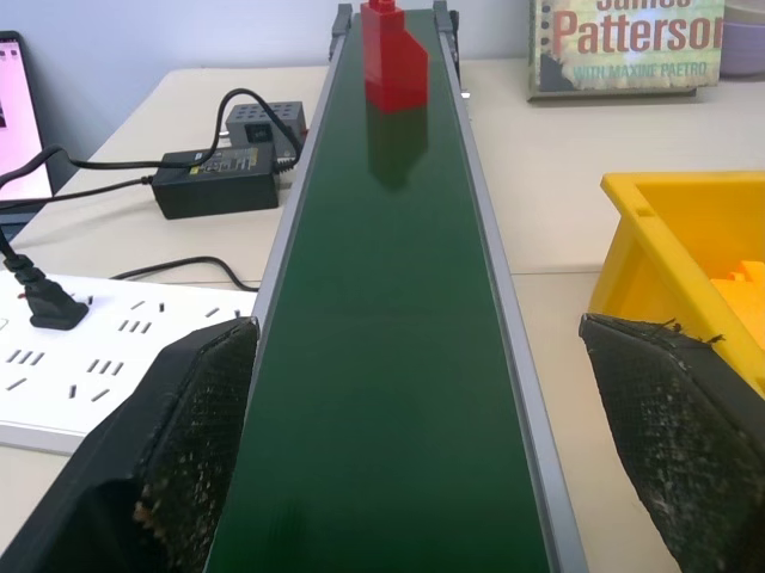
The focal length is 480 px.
Would moving the laptop rightward in the camera view bring it horizontally closer to the power adapter? Yes.
Which way, rightward or leftward in the camera's view, must the laptop be slid to knock into the power adapter? Rightward.
If the camera moved only as far as the laptop is away, would it still fall short of the power adapter? No.
